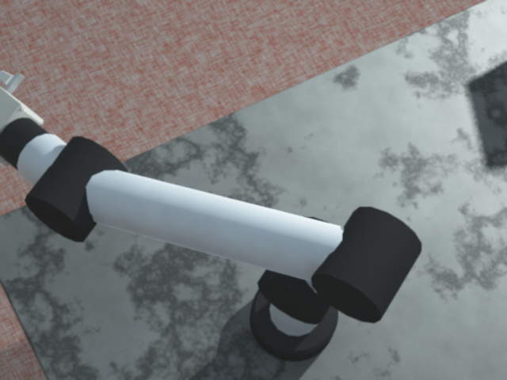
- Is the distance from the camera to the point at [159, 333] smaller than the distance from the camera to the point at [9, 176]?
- Yep
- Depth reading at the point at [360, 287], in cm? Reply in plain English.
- Approximately 107 cm.
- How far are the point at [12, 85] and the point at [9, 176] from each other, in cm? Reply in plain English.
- About 112 cm.
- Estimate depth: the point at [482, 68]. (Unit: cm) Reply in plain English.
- It's about 154 cm away.
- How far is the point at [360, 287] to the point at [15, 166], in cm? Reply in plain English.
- About 42 cm apart.
